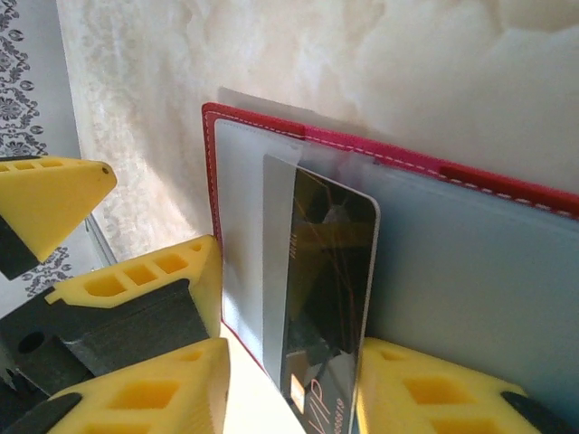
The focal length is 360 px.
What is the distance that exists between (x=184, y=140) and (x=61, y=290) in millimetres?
101

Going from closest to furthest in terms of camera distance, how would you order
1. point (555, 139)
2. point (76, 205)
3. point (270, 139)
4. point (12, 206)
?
point (555, 139) → point (270, 139) → point (12, 206) → point (76, 205)

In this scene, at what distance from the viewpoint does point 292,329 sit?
0.113 m

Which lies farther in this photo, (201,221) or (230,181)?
(201,221)

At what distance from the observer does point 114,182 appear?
20.9 centimetres

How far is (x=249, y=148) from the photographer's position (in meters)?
0.118

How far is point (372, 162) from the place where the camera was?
0.274ft

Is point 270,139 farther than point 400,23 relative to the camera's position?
Yes

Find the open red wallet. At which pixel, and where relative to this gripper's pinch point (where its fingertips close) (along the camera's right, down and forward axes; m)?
(470, 262), offset (0.034, -0.027, -0.026)

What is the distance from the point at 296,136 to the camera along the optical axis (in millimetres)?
106

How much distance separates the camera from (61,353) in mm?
94

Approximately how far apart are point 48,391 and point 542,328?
0.117m

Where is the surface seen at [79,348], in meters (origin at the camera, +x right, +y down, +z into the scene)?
(-0.055, 0.034, 0.092)

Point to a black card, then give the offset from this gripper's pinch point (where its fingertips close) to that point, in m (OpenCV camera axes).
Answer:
[330,272], offset (0.010, -0.022, -0.004)

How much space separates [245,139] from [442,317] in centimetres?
8.1

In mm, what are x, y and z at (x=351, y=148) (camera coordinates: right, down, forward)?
(16, -18, 90)

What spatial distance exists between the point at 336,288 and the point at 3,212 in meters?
0.174

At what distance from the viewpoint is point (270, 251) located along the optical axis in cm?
11.8

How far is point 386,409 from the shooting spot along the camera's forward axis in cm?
6.4
